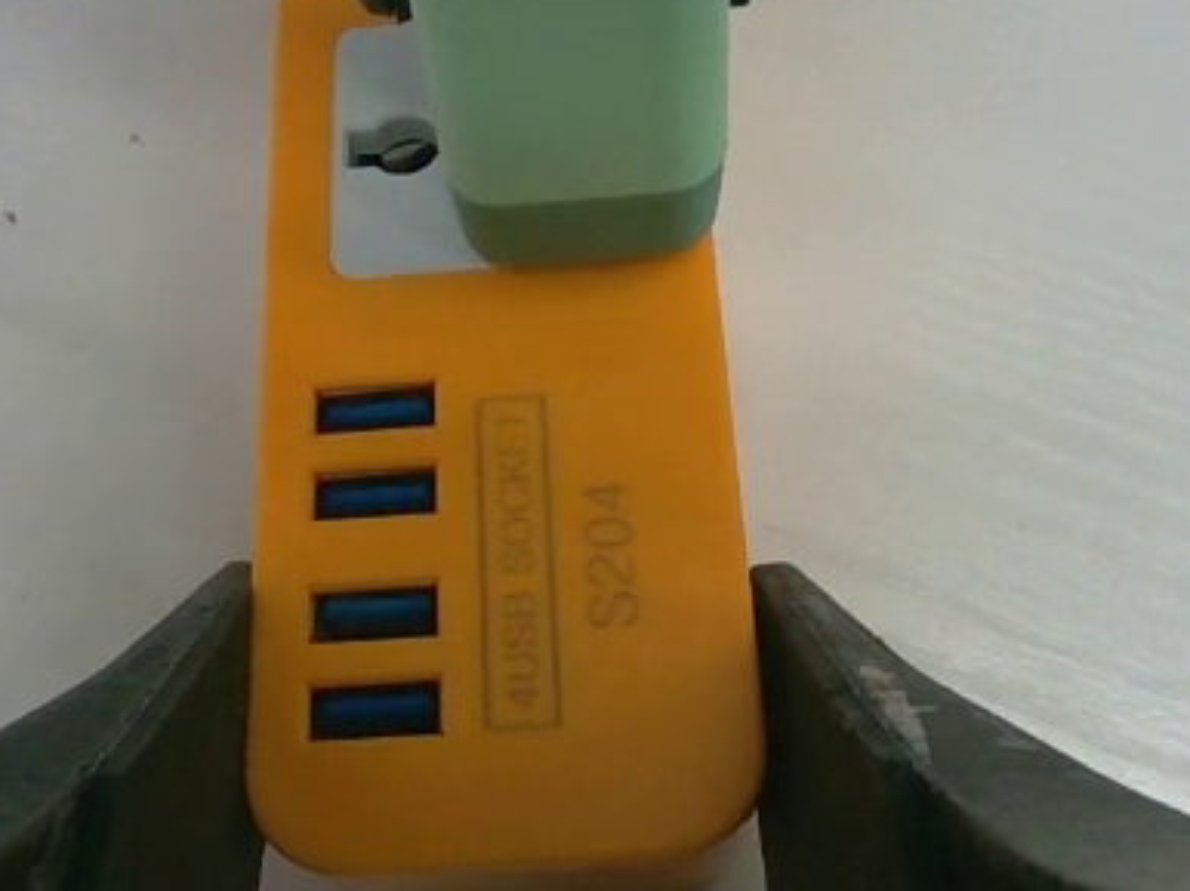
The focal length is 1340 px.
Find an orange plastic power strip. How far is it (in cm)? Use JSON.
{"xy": [500, 624], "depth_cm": 12.6}
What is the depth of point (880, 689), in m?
0.10
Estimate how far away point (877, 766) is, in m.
0.09
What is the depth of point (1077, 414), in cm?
16.2
